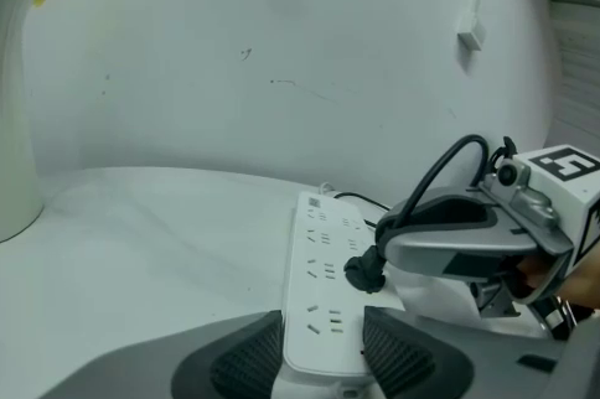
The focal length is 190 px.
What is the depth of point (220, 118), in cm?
28.2
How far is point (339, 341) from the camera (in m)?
0.111
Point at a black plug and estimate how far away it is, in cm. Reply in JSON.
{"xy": [363, 271], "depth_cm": 14.4}
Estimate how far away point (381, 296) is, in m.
0.143
